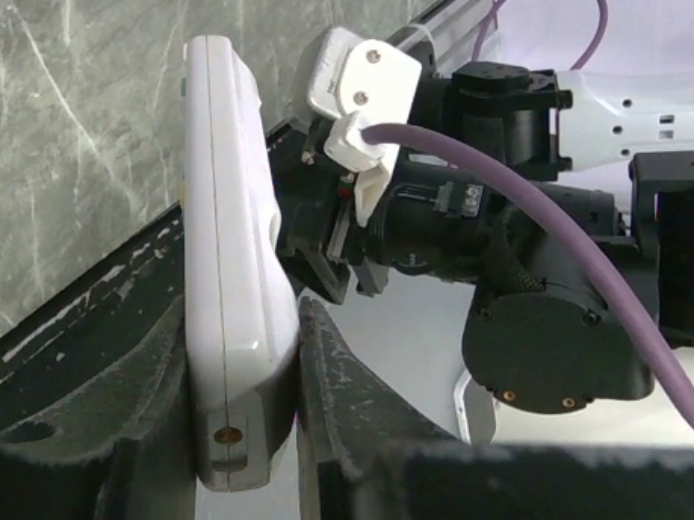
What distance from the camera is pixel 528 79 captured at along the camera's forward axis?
45.5 cm

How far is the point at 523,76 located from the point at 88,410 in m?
0.431

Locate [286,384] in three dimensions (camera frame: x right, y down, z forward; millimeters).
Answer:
(-9, 18, 93)

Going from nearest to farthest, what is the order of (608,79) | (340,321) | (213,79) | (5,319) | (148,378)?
(148,378), (213,79), (5,319), (608,79), (340,321)

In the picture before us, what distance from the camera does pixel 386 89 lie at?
0.862 ft

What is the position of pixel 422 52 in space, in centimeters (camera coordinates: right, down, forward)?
(6.9, -19.2, 60.4)

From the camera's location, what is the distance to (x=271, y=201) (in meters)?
0.136

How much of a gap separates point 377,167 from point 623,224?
12.1cm

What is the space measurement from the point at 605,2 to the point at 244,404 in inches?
28.56

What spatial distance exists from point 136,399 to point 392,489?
0.196ft

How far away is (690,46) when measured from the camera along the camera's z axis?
2.226 ft

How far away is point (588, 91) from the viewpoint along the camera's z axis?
0.448 m

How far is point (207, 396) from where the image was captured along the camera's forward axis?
87 mm

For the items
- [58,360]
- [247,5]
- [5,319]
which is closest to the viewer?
[5,319]

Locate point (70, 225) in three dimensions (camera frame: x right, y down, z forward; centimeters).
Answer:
(-13.6, -1.7, 30.9)

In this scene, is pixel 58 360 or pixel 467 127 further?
pixel 467 127

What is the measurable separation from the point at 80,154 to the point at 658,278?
27.0cm

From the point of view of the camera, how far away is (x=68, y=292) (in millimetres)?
315

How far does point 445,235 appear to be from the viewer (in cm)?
31.3

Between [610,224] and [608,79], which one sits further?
[608,79]

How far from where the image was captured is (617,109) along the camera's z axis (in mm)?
443

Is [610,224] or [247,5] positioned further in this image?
[247,5]

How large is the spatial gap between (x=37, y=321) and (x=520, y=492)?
0.310m
